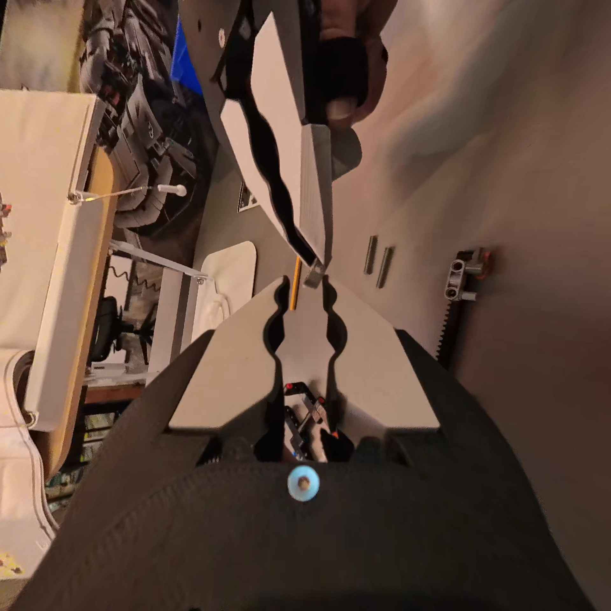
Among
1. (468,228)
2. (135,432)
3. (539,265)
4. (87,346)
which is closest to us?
(135,432)

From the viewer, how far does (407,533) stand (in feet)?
0.141

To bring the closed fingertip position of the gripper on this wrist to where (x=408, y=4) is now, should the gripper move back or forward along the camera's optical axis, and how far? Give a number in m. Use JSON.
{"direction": "forward", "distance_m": 0.067}

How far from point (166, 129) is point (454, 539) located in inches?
21.85

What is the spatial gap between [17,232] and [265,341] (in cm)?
30.3

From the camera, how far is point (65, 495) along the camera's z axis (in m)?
2.772

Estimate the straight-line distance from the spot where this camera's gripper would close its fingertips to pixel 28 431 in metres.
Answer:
0.256

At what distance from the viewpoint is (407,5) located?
0.720 feet

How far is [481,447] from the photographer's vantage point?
5.8 centimetres

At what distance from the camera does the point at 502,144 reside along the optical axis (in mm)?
155

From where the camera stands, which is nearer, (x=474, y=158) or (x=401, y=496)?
(x=401, y=496)

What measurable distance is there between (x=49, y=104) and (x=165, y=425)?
0.369 m

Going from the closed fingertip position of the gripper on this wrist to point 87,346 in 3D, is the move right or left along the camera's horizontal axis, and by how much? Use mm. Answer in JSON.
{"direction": "left", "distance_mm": 205}

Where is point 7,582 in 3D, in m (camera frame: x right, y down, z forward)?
(-0.817, 0.759, 0.703)

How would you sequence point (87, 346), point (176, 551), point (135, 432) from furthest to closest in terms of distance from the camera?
point (87, 346)
point (135, 432)
point (176, 551)

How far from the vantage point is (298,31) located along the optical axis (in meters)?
0.094

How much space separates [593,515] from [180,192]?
362mm

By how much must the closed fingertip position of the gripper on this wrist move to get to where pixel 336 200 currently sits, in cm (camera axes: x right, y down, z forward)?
(3.0, -8.6, 9.5)

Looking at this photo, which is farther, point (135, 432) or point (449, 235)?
point (449, 235)

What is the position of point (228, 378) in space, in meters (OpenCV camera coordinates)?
(-0.023, 0.021, 0.075)

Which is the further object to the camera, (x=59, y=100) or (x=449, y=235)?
(x=59, y=100)

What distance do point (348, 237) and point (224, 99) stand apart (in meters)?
0.132

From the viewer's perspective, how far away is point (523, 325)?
0.137 metres

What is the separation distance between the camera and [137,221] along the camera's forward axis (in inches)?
16.48

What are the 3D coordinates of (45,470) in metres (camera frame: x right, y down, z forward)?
(-0.224, 0.142, 0.221)

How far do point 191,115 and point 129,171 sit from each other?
0.477ft

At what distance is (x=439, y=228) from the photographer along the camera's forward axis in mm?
175
